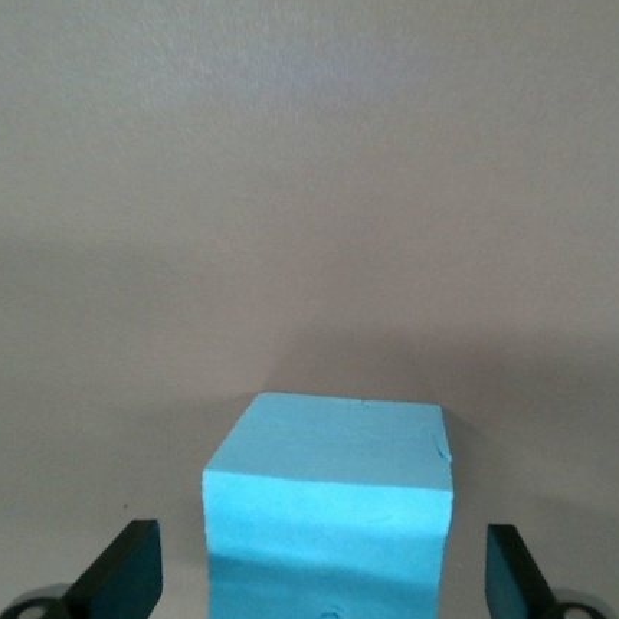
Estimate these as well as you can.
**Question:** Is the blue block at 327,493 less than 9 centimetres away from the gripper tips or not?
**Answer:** Yes.

